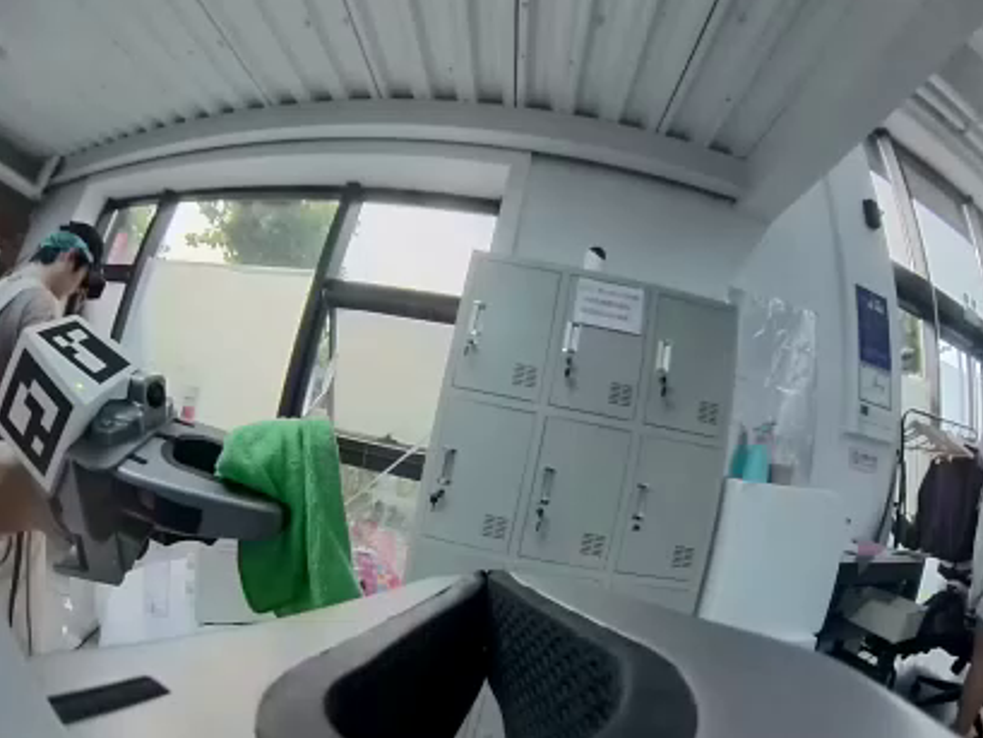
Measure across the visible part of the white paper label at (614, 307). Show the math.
True span ≈ 21.9 cm
Edges: (575, 300), (642, 312)
Span in the image = √((642 - 575)² + (312 - 300)²) = 68 px
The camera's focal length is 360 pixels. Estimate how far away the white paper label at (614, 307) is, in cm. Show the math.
Distance from the camera = focal length × true span / span in the image = 360 × 21.9 / 68 = 115.9 cm
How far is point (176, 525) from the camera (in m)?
0.161
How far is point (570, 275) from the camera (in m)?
1.119
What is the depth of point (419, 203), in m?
1.957
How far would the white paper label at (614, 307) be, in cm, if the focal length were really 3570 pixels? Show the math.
Distance from the camera = focal length × true span / span in the image = 3570 × 21.9 / 68 = 1149.8 cm
